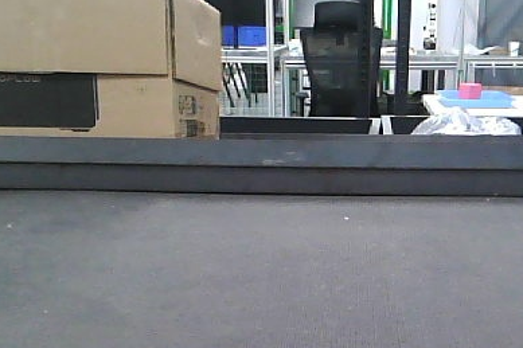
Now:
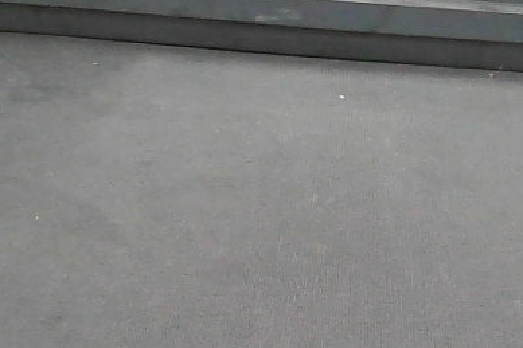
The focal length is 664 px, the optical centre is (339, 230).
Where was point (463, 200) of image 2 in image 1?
[472, 284]
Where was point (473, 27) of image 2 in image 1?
[466, 157]
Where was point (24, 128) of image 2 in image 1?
[41, 250]
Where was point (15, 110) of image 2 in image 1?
[33, 240]
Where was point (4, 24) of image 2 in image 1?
[31, 182]
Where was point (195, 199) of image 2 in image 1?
[204, 293]
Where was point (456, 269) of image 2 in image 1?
[471, 334]
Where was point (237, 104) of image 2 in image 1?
[246, 227]
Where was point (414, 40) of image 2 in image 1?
[412, 172]
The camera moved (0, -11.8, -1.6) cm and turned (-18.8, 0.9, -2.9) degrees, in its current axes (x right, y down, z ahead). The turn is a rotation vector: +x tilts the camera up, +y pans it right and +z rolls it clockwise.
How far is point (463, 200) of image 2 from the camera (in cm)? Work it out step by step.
Match in image 1: (472, 284)
Lens distortion: small
With the camera's turn undone = (472, 284) rotated by (18.8, -0.9, 2.9) degrees = (467, 70)
Disparity in y = 70 − 200 = -130 px
Pixels from centre = 70 − 230 = -160 px
Depth = (focal length × move down − pixels from centre × move ahead) ÷ disparity = (664 × (-11.8) − (-160) × (-1.6)) ÷ (-130) = (-7835.2 − 256) ÷ (-130) = -8091.2 ÷ (-130) = 62.2 cm
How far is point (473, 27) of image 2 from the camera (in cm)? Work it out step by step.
Match in image 1: (466, 157)
Lens distortion: small
With the camera's turn undone = (466, 157) rotated by (18.8, -0.9, 2.9) degrees = (476, -73)
Disparity in y = -73 − 27 = -100 px
Pixels from centre = -73 − 230 = -303 px
Depth = (focal length × move down − pixels from centre × move ahead) ÷ disparity = (664 × (-11.8) − (-303) × (-1.6)) ÷ (-100) = (-7835.2 − 484.8) ÷ (-100) = -8320 ÷ (-100) = 83.2 cm
